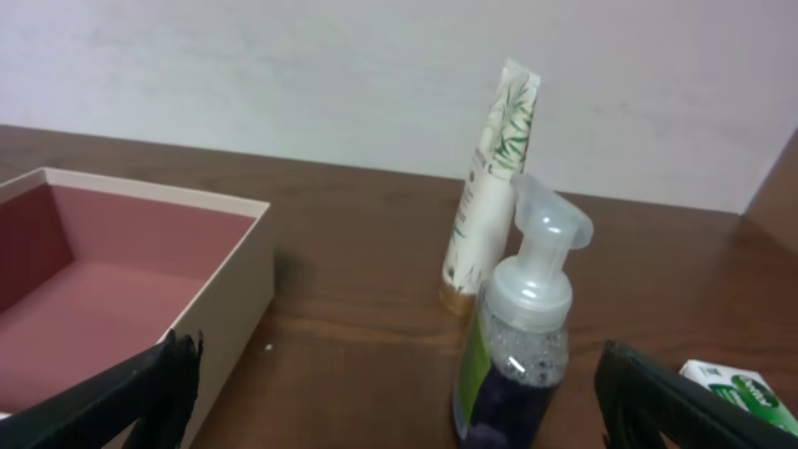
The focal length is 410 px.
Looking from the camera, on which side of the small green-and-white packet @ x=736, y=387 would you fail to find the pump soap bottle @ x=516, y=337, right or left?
right
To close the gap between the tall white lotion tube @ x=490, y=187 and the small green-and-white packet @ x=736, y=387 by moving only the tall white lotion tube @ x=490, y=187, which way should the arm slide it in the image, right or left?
right
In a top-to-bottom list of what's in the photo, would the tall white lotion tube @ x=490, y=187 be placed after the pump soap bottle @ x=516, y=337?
no
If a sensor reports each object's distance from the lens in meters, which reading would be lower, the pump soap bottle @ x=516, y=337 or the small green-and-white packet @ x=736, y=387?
the pump soap bottle
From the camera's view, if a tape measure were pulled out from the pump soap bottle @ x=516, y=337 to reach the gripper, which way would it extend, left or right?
left
